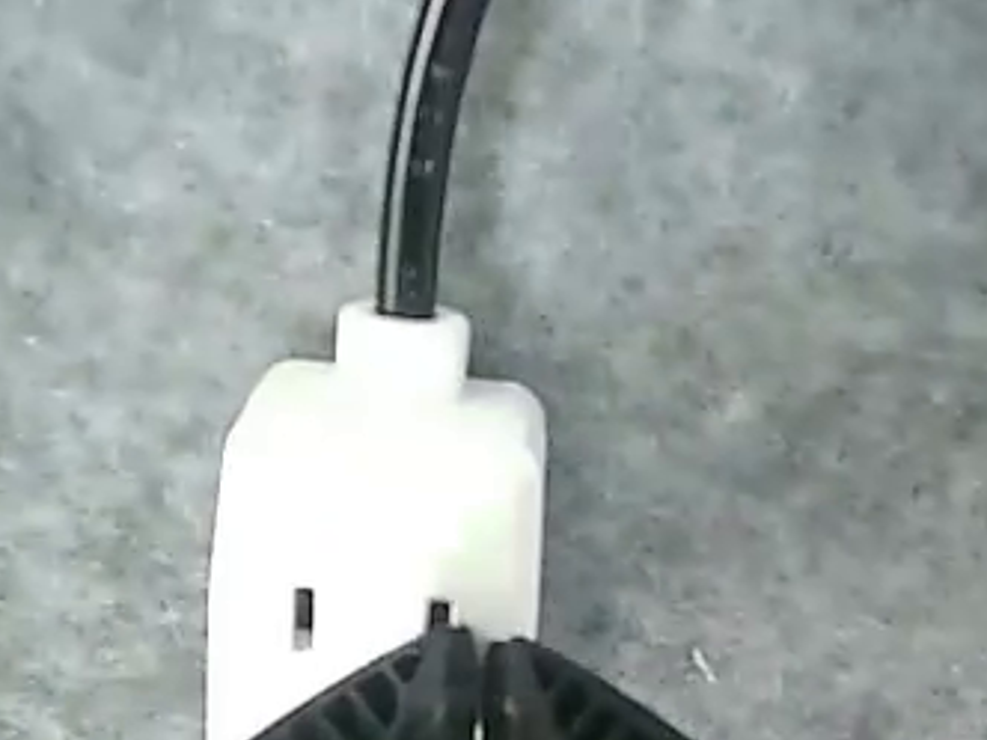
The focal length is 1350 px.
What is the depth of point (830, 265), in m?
0.131
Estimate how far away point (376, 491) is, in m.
0.125
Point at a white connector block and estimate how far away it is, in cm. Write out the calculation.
Position in the image: (384, 474)
Opposite edges: (214, 530), (541, 542)
Span in the image = √((541 − 214)² + (542 − 530)²) = 327 px
Physical span ≈ 3.1 cm
Distance = focal length × physical span ÷ span in the image = 1350 × 3.1 ÷ 327 = 12.8 cm
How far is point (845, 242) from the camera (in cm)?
13.0
